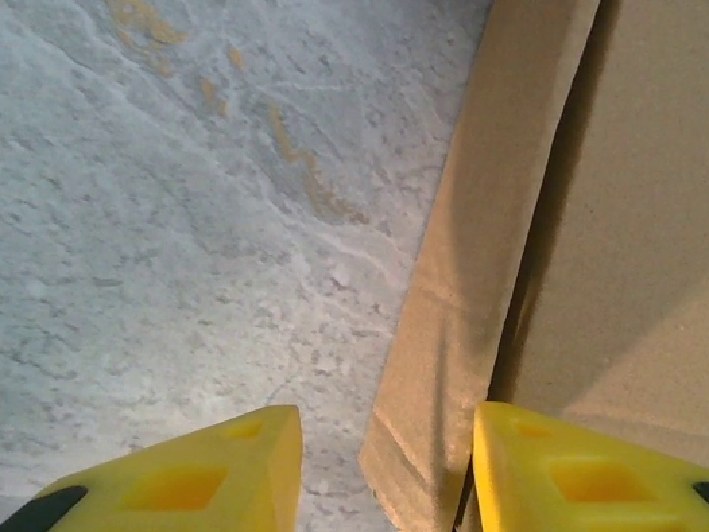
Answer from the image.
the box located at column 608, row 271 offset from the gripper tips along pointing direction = 1.6 cm
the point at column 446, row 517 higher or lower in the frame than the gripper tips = lower
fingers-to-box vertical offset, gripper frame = 2.4 cm up
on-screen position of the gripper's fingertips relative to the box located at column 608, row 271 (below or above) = below
